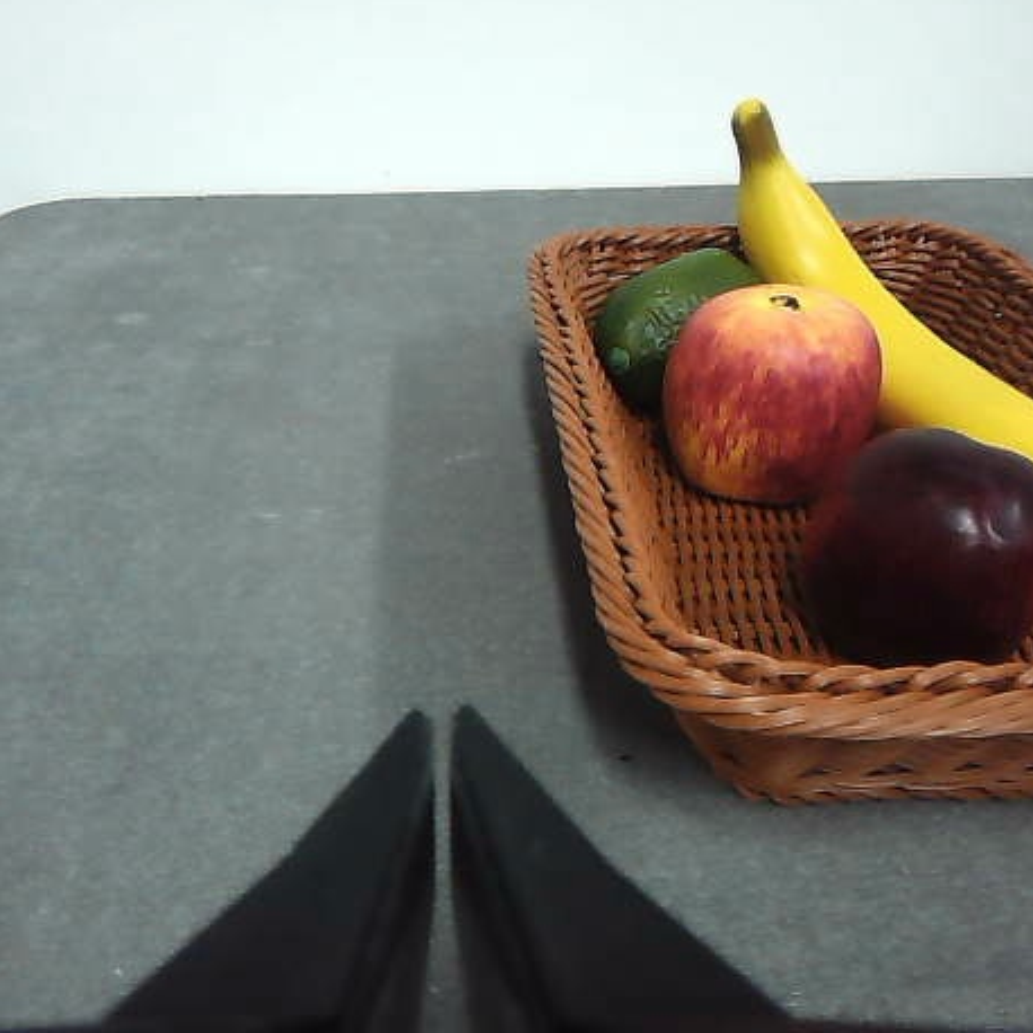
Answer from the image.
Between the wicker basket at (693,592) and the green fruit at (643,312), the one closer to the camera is the wicker basket.
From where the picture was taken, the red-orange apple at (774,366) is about 0.319 m away.
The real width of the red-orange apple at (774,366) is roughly 0.067 m.
